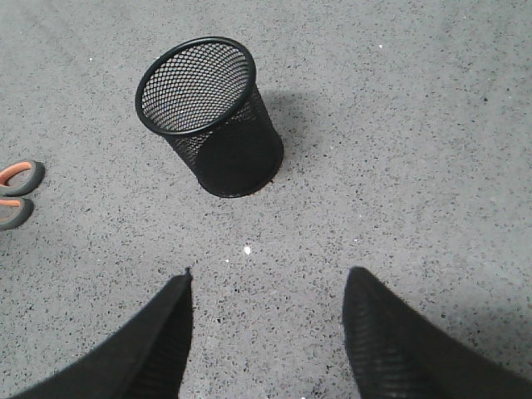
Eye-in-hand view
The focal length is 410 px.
**If the end effector travels 70 cm straight along where it's pointed, does it stop short of the scissors at <10, 193>? True or false?**
False

**The scissors at <10, 193> is on the left or the right of the end effector?**
Left

